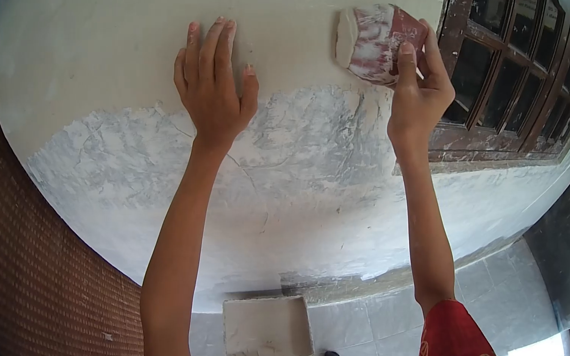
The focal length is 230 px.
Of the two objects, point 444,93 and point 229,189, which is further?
point 229,189

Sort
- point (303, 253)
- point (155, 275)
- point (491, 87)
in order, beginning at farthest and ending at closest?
point (303, 253) → point (491, 87) → point (155, 275)

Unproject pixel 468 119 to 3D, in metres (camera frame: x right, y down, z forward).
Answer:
(0.400, -0.130, 0.380)

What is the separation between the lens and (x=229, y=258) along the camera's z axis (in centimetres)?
65.2

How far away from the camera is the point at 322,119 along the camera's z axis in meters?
0.328

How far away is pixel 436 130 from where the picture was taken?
39.7 centimetres

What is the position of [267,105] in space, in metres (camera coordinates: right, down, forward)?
(-0.025, -0.098, 0.304)

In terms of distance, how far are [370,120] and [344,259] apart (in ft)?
1.811

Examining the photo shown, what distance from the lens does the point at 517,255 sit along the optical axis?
4.172 feet

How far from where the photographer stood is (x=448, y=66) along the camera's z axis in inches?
11.38

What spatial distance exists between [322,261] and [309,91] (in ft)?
1.955

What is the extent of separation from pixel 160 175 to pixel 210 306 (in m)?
1.108

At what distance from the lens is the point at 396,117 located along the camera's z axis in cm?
21.6

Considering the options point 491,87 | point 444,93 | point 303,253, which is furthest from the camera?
point 303,253

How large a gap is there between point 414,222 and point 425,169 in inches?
3.09

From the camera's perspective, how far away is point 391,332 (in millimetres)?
1120

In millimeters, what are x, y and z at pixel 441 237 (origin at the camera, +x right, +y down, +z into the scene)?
(200, 78, 244)

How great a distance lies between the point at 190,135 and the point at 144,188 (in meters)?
0.178

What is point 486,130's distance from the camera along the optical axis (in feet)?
1.323

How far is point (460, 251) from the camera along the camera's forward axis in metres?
0.986

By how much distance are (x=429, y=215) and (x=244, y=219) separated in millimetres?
370

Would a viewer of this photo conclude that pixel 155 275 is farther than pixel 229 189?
No

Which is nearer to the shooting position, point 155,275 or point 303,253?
point 155,275
